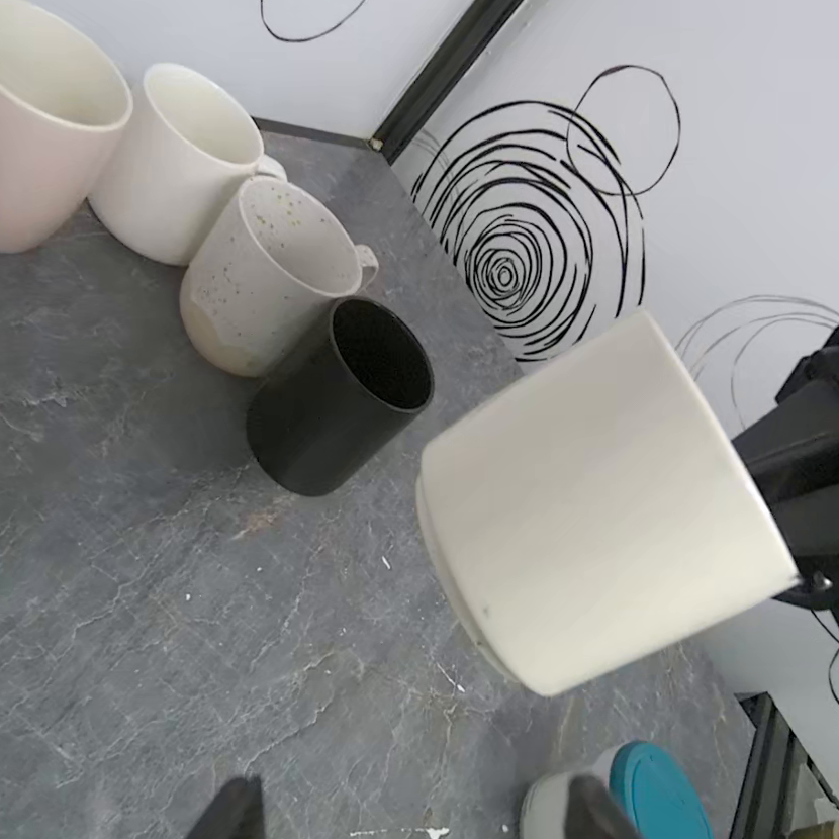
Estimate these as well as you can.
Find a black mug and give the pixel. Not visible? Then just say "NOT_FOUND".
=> 345,400
